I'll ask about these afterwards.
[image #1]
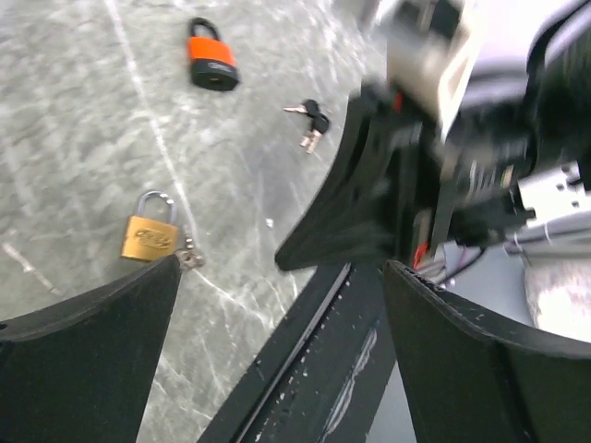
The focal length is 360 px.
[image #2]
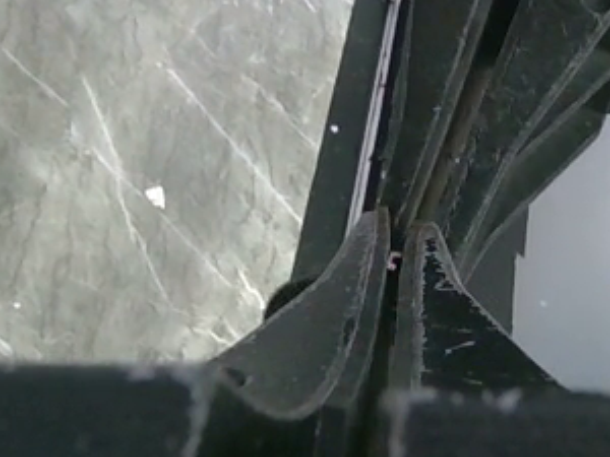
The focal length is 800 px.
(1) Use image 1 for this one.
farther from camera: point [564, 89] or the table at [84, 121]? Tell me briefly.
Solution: The table at [84, 121] is further away.
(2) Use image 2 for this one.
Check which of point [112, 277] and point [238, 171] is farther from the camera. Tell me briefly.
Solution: That would be point [238, 171].
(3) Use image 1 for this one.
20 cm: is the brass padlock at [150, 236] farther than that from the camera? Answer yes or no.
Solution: Yes.
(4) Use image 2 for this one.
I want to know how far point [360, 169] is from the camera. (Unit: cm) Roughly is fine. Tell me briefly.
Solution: 42 cm or so.
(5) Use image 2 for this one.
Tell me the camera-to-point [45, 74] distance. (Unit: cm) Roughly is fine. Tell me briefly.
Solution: Approximately 32 cm.
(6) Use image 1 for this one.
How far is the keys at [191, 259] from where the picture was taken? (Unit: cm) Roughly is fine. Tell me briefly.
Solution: 30 cm or so.
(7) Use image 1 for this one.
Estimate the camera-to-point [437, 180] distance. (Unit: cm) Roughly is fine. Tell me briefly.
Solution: The camera is 18 cm from point [437, 180].
